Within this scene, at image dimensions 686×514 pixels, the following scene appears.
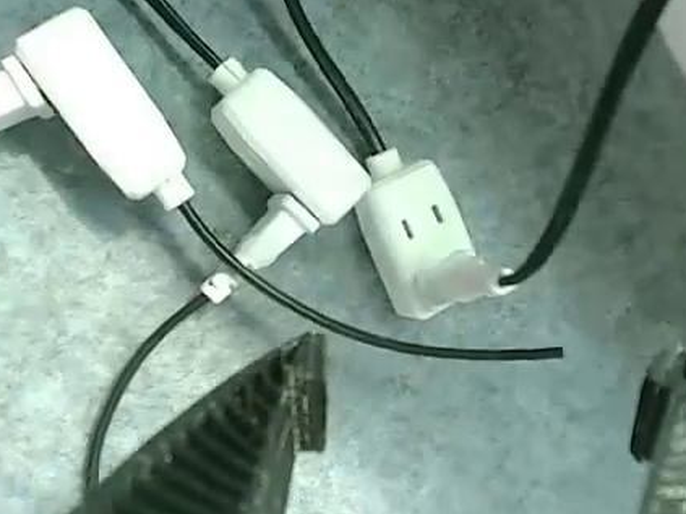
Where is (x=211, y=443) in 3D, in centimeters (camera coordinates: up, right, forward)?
(-2.5, -1.7, 10.0)

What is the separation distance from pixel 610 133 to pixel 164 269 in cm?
18.7

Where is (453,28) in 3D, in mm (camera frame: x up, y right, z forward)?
(85, 41, 266)

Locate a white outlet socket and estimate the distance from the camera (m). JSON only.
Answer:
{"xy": [412, 234], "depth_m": 0.240}

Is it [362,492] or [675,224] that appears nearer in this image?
[362,492]

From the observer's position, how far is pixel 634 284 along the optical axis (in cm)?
30.4

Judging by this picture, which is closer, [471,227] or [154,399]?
[154,399]

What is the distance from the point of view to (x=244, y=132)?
0.211 m

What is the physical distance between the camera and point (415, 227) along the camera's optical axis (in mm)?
240

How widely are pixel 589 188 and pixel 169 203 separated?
0.173 m

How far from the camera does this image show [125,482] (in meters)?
0.092

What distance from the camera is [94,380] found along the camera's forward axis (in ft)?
0.735

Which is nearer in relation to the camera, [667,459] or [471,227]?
[667,459]

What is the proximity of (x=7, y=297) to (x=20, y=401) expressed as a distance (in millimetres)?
30

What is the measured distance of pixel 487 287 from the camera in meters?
0.213

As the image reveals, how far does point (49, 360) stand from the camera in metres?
0.219

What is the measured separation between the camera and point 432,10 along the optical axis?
26.2 centimetres

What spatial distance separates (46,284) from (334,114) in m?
0.106
